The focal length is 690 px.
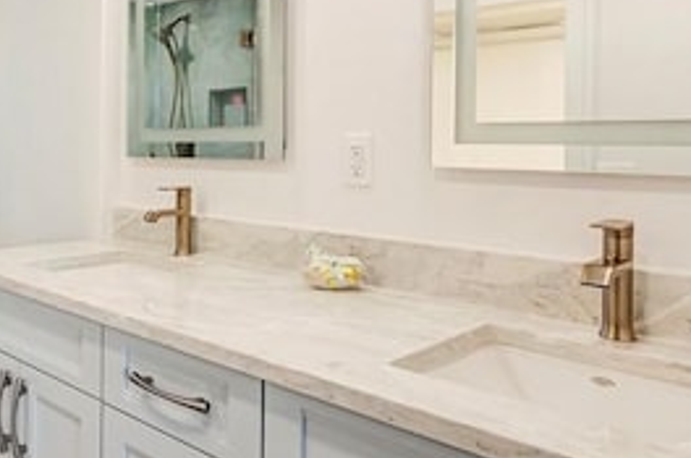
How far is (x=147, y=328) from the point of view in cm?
119

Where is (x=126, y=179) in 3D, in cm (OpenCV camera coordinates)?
(-70, -16, 212)

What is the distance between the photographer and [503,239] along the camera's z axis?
147 centimetres

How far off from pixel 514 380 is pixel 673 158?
45 cm

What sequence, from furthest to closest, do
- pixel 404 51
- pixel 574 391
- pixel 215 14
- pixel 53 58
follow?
pixel 53 58
pixel 215 14
pixel 404 51
pixel 574 391

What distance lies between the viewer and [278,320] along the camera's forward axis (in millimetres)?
1270

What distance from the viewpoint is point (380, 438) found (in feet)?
3.19

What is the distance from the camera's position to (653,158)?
133cm

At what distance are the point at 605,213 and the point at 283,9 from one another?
842mm

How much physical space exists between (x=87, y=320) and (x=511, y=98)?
3.06 feet

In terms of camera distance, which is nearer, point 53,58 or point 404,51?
point 404,51

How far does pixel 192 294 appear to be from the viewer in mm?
1447

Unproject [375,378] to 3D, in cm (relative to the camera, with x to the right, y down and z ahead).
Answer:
(2, 19, 100)

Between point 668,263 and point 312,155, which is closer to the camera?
point 668,263

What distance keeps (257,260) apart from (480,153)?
0.63 meters

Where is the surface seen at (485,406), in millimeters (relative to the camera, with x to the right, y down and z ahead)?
(146, 202, 921)

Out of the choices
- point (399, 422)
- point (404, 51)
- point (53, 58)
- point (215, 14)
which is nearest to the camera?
point (399, 422)

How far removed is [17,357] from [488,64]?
3.93ft

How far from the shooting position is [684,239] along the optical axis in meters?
1.32

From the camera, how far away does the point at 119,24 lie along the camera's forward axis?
2.06 meters

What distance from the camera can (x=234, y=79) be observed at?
183 cm

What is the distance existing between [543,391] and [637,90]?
0.53 metres

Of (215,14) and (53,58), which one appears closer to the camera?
(215,14)
